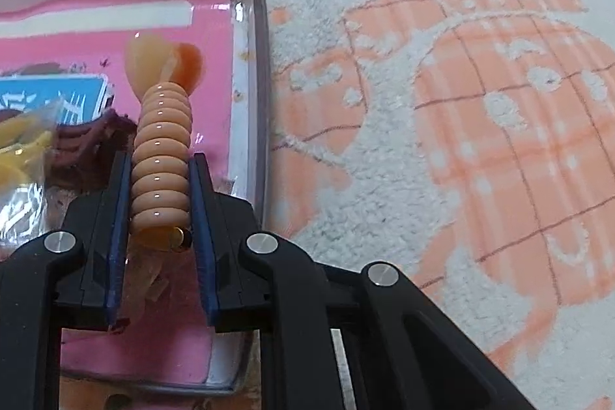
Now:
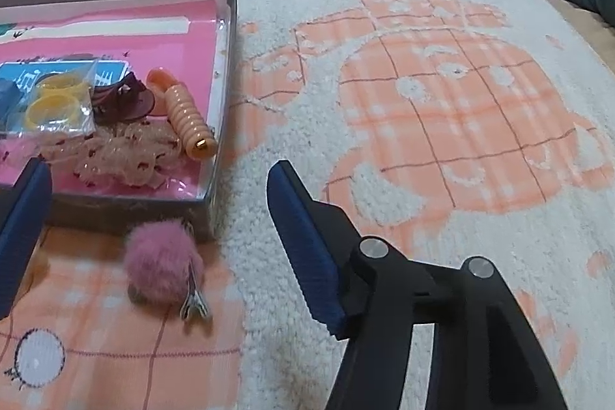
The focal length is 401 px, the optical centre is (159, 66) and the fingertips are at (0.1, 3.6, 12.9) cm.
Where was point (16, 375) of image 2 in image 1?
out of view
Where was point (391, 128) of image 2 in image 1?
[487, 181]
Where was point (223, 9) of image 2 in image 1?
out of view
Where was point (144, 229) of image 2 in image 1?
out of view
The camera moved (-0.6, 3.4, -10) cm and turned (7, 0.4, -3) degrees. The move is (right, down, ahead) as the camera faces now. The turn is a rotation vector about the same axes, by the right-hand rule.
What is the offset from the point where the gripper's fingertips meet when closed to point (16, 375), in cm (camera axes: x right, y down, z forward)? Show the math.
In image 1: out of view, so can't triangulate
Depth by eye ≈ 13.2 cm
Right of the camera ≈ -6.4 cm
Down from the camera ≈ 13.9 cm
Offset = (right, down, depth) - fingertips = (-6.4, 13.9, 13.2) - (0.1, 3.6, 12.9) = (-6.5, 10.3, 0.3) cm
Between the fingers? no
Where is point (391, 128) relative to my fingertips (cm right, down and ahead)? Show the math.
In image 1: (487, 181)
Lens distortion: too large to triangulate
Depth by eye ≈ 21.9 cm
Right of the camera ≈ 14.6 cm
Down from the camera ≈ 3.9 cm
Offset = (right, down, depth) - fingertips = (14.6, 3.9, 21.9) - (0.1, 3.6, 12.9) = (14.5, 0.3, 9.0) cm
Between the fingers? no
